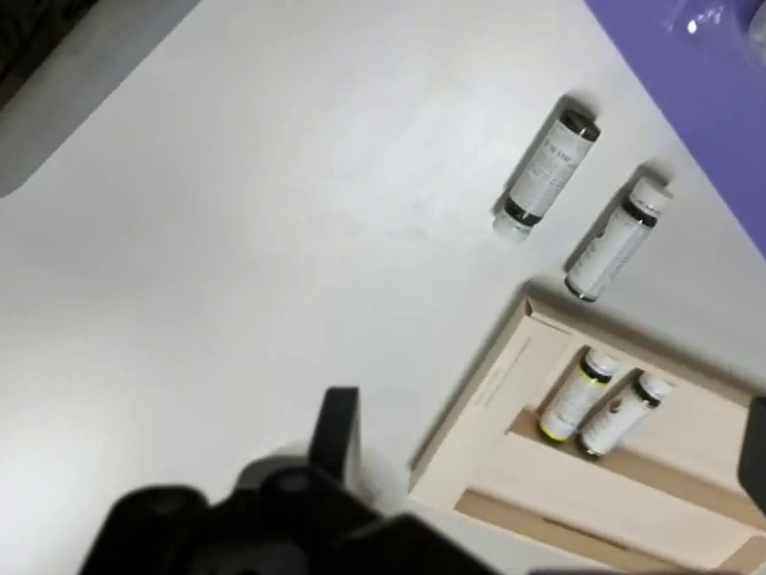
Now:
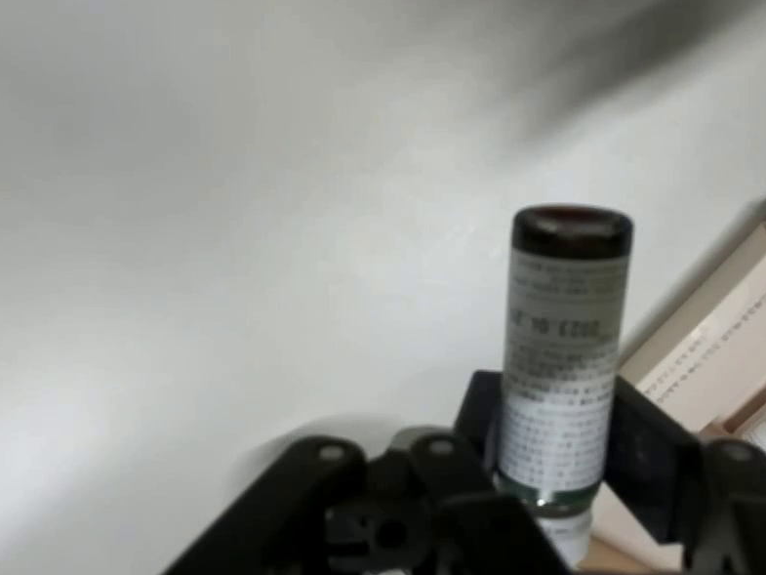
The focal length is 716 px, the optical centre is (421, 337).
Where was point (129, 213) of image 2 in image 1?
[140, 334]
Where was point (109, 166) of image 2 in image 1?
[124, 309]
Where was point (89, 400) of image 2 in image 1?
[122, 455]
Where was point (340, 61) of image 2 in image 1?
[262, 237]
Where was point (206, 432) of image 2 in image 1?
[206, 464]
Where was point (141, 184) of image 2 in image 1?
[147, 317]
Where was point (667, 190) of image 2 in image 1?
[467, 285]
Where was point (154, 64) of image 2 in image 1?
[148, 250]
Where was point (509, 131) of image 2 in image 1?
[369, 264]
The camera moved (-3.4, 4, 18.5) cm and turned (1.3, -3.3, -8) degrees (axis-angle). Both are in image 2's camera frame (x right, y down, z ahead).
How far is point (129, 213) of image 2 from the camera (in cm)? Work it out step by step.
Match in image 1: (140, 334)
Lens distortion: small
Without the rotation = (140, 334) rotated by (-1.3, 3.3, 8) degrees = (189, 315)
Parallax in y = 315 − 213 = 102 px
Pixels from centre = 315 − 337 = -22 px
Depth = (focal length × move down − pixels from centre × move ahead) ÷ parallax = (716 × 4 − (-22) × 18.5) ÷ 102 = (2864 − (-407)) ÷ 102 = 3271 ÷ 102 = 32.1 cm
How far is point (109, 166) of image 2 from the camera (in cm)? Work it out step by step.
Match in image 1: (124, 309)
Lens distortion: small
Without the rotation = (124, 309) rotated by (-1.3, 3.3, 8) degrees = (177, 288)
Parallax in y = 288 − 166 = 122 px
Pixels from centre = 288 − 337 = -49 px
Depth = (focal length × move down − pixels from centre × move ahead) ÷ parallax = (716 × 4 − (-49) × 18.5) ÷ 122 = (2864 − (-906.5)) ÷ 122 = 3770.5 ÷ 122 = 30.9 cm
